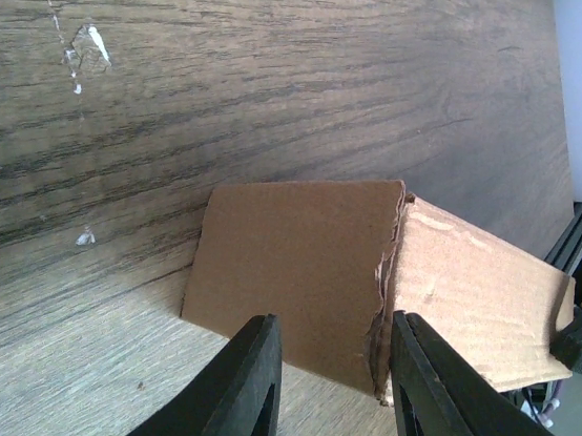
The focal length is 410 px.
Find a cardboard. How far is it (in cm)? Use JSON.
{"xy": [330, 255], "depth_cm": 11.0}
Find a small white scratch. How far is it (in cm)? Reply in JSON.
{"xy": [87, 237], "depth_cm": 13.1}
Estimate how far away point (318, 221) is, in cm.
11.7
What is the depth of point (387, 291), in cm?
9.7
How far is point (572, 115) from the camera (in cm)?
62.4
